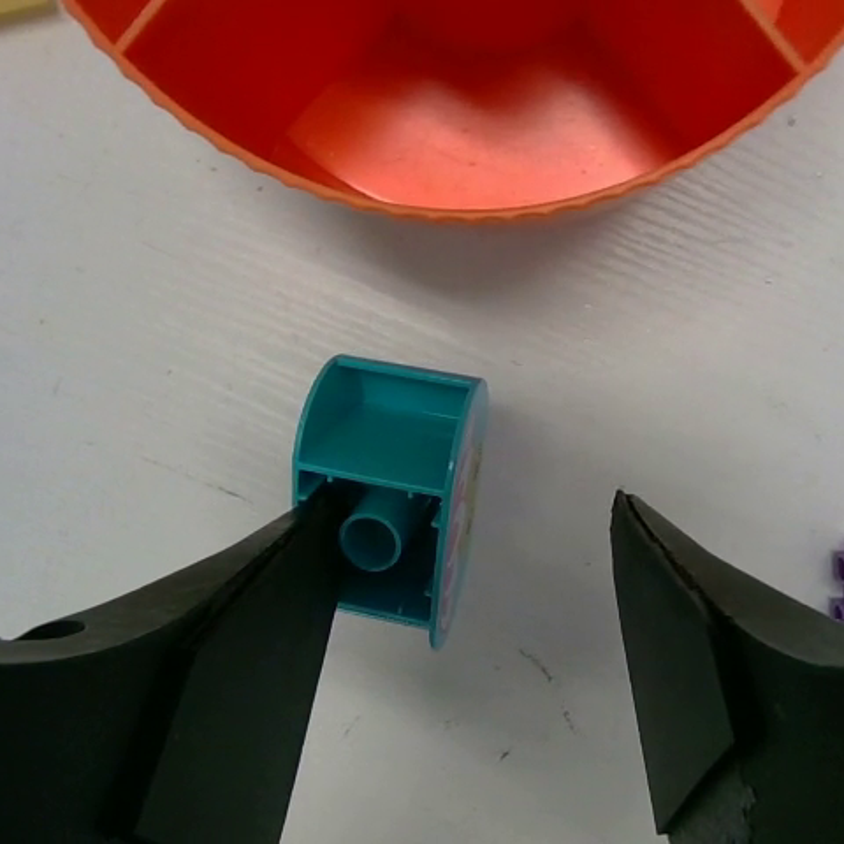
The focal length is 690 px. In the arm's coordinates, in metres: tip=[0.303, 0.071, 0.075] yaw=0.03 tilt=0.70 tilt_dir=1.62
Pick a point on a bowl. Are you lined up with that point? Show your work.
Bowl: pixel (433, 109)
Where the gripper would land, going straight down: (479, 500)
Error right in the image ≈ -0.014 m
Error up in the image ≈ 0.092 m
Image right, in the arm's axes = (cos(yaw), sin(yaw)) = (cos(0.03), sin(0.03)) = (1.000, 0.030)
Image up, in the arm's axes = (-sin(yaw), cos(yaw)) = (-0.030, 1.000)
Move = error right · image right + error up · image up = -0.014 · (1.000, 0.030) + 0.092 · (-0.030, 1.000) = (-0.017, 0.092) m
New position = tip + move = (0.303, 0.071) + (-0.017, 0.092) = (0.286, 0.163) m
Length of the move = √((-0.017)² + 0.092²) = 0.094 m
Lined up (within 0.02 m)? 0.094 ≥ 0.02, so no
